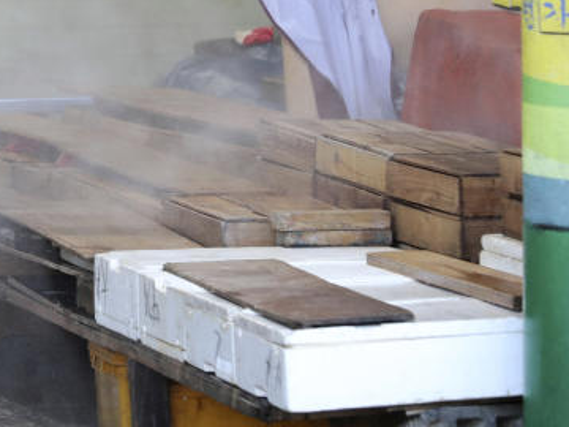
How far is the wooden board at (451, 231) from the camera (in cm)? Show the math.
Edges: (388, 211), (500, 229)
Actual span: about 27.0 cm
Span in the image = sqrt((500 - 388)^2 + (229 - 211)^2) = 113 px
Focal length: about 4670 px
Distance from the camera = focal length * actual span / span in the image = 4670 * 27.0 / 113 = 1115.8 cm
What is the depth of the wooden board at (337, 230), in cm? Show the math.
Edges: (271, 227), (391, 226)
Actual span: about 29.3 cm
Span in the image = sqrt((391 - 271)^2 + (227 - 226)^2) = 120 px
Distance from the camera = focal length * actual span / span in the image = 4670 * 29.3 / 120 = 1140.3 cm
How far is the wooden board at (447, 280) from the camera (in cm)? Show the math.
Edges: (370, 251), (523, 297)
Actual span: about 36.0 cm
Span in the image = sqrt((523 - 370)^2 + (297 - 251)^2) = 160 px
Distance from the camera = focal length * actual span / span in the image = 4670 * 36.0 / 160 = 1050.8 cm
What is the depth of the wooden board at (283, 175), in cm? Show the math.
Edges: (260, 171), (313, 185)
Actual span: about 14.3 cm
Span in the image = sqrt((313 - 260)^2 + (185 - 171)^2) = 55 px
Distance from the camera = focal length * actual span / span in the image = 4670 * 14.3 / 55 = 1214.2 cm
